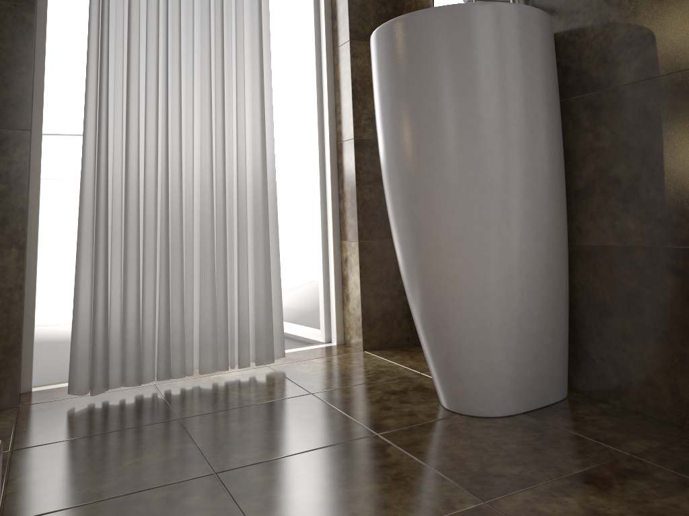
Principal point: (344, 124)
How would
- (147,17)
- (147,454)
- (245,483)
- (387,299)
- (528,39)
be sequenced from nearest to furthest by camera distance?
1. (245,483)
2. (147,454)
3. (528,39)
4. (147,17)
5. (387,299)

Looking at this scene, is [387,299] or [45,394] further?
[387,299]

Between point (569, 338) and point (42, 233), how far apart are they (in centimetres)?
339

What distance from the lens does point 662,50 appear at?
123cm

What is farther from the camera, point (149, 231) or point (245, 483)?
point (149, 231)

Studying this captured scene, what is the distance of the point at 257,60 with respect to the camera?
1.86 meters

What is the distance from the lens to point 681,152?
1.19m

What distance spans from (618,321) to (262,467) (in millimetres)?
825

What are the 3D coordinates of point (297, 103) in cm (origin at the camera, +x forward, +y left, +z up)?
(236, 19, 9)

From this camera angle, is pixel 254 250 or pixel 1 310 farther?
pixel 254 250

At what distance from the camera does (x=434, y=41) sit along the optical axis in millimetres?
1287

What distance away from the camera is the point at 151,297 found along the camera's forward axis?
1.61 metres

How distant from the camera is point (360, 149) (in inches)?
80.6

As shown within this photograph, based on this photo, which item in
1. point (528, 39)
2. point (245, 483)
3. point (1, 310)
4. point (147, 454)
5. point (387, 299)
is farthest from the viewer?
point (387, 299)

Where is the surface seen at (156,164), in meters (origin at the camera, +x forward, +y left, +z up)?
(1.67, 0.54, -0.12)

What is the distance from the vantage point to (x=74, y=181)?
3.86 meters

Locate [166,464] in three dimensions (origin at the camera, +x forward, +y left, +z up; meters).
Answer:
(1.09, 0.33, -0.64)

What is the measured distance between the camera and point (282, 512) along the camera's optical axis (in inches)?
35.1

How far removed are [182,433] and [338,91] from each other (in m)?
1.25

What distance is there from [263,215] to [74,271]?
2588 millimetres

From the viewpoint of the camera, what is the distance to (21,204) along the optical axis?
155 cm

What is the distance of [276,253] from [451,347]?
718mm

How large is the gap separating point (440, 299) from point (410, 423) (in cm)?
27
